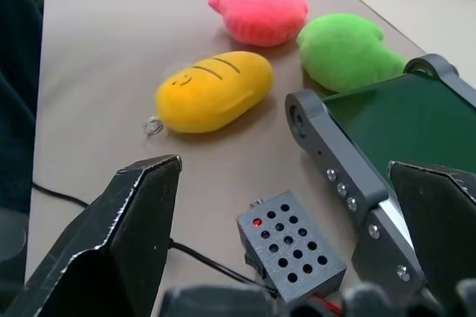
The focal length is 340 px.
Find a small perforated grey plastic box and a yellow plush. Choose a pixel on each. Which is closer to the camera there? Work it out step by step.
Small perforated grey plastic box: at (292, 247), depth ~ 19.6 cm
Yellow plush: at (215, 91), depth ~ 26.7 cm
Depths: 19.6 < 26.7
Closer to the camera: small perforated grey plastic box
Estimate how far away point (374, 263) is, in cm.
18.6
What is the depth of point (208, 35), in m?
0.400
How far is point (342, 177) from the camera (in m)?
0.188
